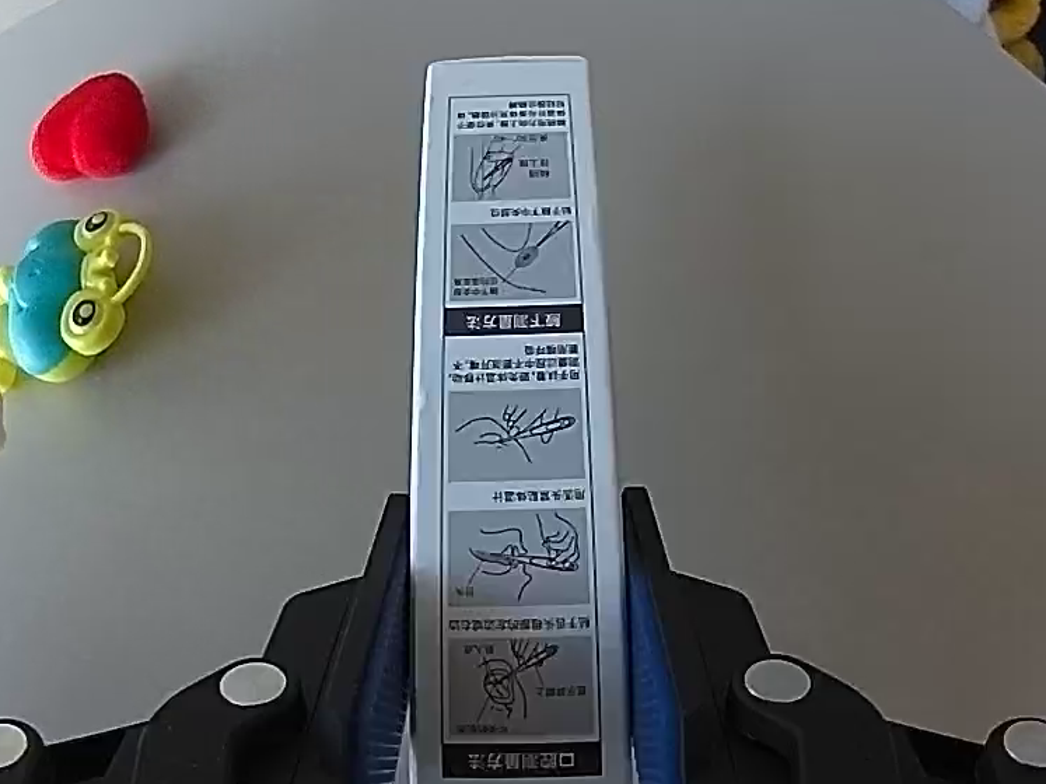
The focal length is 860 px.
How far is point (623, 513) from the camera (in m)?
0.112
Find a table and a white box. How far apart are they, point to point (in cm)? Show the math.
Table: at (870, 277), depth ≈ 23.5 cm
White box: at (510, 486), depth ≈ 10.3 cm
Difference in the image plane ≈ 10.7 cm
Depth difference = 23.5 - 10.3 = 13.2 cm
Straight-line distance = √(difference in the image plane² + depth difference²) = √(10.7² + 13.2²) = 17.0 cm
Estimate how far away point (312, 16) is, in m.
0.328
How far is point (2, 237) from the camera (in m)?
0.284
